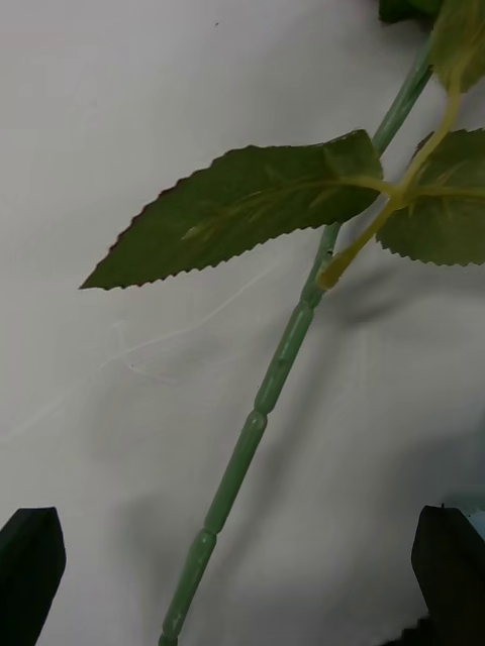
the depth at pixel <454, 149> (inches)? Number only.
3
the depth at pixel <182, 83> (inches)? Number only.
5
the depth at pixel <176, 138> (inches)? Number only.
5
the depth at pixel <140, 387> (inches)? Number only.
5
the depth at pixel <88, 42> (inches)? Number only.
6
